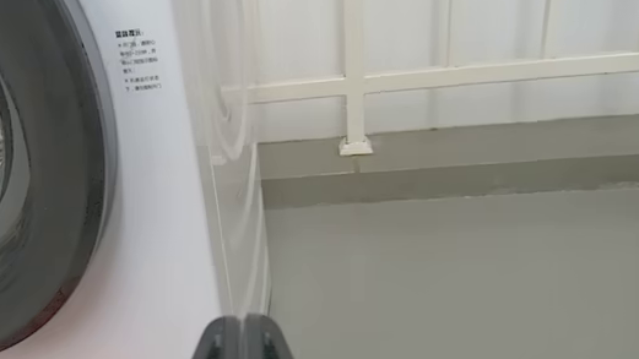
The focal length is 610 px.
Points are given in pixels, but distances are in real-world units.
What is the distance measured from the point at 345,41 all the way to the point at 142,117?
0.925 m

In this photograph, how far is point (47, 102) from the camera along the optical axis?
1.441 ft

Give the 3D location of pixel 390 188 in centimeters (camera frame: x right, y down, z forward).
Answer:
(14.7, 2.2, 136.9)

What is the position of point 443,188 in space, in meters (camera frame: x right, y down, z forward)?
(0.258, 0.023, 1.371)

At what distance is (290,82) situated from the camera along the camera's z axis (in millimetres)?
1410

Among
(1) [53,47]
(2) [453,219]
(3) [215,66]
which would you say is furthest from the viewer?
(2) [453,219]

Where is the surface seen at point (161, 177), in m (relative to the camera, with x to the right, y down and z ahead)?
(-0.135, -0.003, 0.505)

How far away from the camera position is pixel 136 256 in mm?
532

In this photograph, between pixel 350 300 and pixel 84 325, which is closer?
pixel 84 325

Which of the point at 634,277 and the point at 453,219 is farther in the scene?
the point at 453,219

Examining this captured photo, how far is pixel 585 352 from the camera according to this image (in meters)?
0.866

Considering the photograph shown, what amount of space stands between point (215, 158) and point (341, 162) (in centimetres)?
85.6

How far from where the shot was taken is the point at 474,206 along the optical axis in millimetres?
1329

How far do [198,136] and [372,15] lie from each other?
1.001 meters

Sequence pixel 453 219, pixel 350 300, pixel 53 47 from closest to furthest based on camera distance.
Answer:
pixel 53 47 < pixel 350 300 < pixel 453 219

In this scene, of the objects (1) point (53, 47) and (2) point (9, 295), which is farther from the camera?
(2) point (9, 295)

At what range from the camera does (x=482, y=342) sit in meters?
0.895

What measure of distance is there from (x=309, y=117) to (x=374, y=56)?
0.194m

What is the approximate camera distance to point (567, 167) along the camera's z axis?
134.9 cm

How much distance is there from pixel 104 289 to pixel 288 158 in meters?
0.931

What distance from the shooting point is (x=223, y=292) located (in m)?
0.559

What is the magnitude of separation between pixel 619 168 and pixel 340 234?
58.5cm

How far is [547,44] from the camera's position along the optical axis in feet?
4.606
